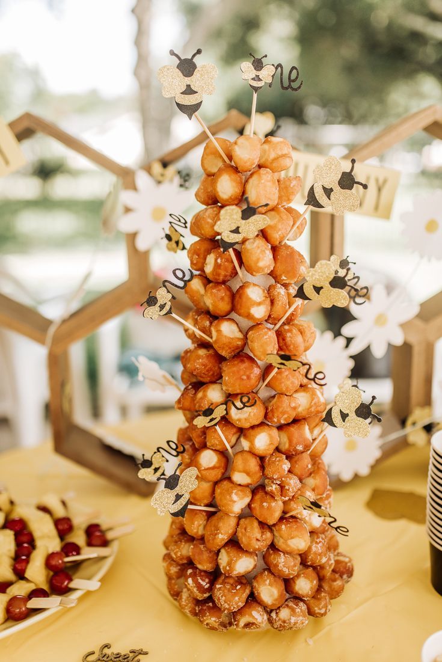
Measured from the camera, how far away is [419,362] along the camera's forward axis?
46.9 inches

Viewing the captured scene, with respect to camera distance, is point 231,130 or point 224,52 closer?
point 231,130

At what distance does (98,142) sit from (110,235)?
12.2 ft

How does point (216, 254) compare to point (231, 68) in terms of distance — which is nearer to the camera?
point (216, 254)

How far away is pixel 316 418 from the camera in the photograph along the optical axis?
0.82 m

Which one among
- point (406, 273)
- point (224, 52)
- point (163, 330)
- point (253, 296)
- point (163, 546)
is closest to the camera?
point (253, 296)

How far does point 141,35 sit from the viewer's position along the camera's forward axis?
125 inches

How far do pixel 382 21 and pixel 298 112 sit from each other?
136cm

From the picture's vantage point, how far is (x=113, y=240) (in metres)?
7.60

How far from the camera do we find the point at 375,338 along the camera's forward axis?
1.08 m

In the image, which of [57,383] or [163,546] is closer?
[163,546]

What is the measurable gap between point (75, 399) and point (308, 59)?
3736mm

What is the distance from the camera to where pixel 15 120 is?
1.08m

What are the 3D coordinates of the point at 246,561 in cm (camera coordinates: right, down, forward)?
(3, 29, 75)

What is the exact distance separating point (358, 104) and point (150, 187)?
187 inches

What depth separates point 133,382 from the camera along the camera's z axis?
109 inches

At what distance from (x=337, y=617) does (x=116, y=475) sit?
1.70 ft

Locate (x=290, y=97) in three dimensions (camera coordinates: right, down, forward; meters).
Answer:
(0.68, -2.29, 5.85)

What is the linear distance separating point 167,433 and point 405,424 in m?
0.56

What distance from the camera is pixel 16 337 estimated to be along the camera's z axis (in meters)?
2.41

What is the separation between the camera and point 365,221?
786cm

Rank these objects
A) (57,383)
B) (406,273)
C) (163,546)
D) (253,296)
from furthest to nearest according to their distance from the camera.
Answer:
(406,273)
(57,383)
(163,546)
(253,296)

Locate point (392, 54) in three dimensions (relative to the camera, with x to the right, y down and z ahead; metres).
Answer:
(1.39, -2.24, 4.82)
